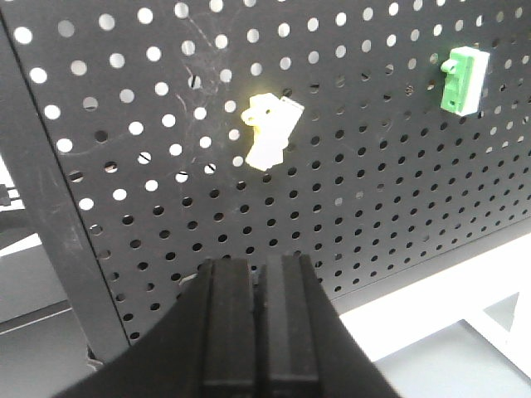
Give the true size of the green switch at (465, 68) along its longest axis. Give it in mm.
The estimate for the length of the green switch at (465, 68) is 37 mm.
